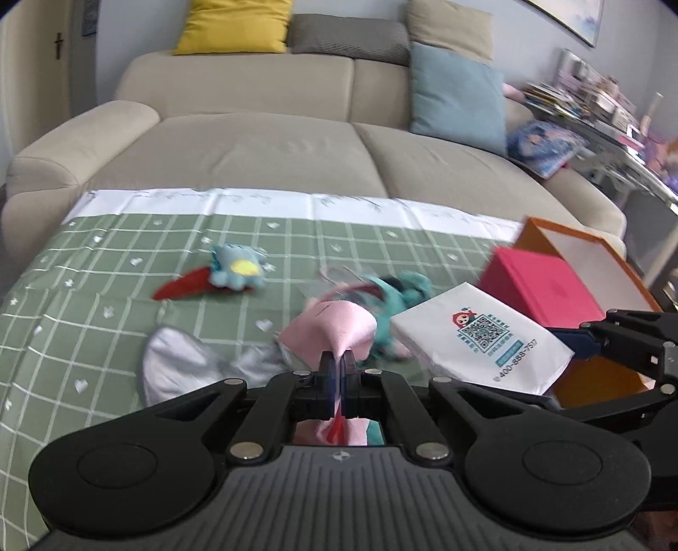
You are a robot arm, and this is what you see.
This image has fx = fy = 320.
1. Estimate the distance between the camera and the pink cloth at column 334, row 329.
Approximately 5.8 inches
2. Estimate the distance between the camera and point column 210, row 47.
Approximately 33.1 inches
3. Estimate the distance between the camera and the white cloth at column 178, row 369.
Approximately 9.2 inches
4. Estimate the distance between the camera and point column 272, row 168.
Approximately 23.9 inches
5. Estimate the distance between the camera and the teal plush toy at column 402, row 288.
Approximately 12.5 inches
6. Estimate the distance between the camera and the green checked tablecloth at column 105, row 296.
Approximately 11.6 inches
